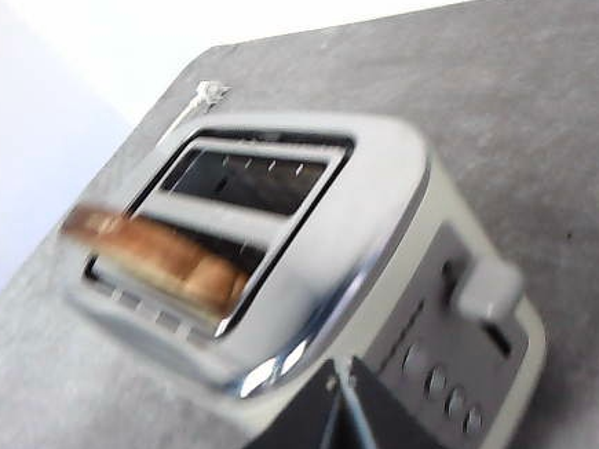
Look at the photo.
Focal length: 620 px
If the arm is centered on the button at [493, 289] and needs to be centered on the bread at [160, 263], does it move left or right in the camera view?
left

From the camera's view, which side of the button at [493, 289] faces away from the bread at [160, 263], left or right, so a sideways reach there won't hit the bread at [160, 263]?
right

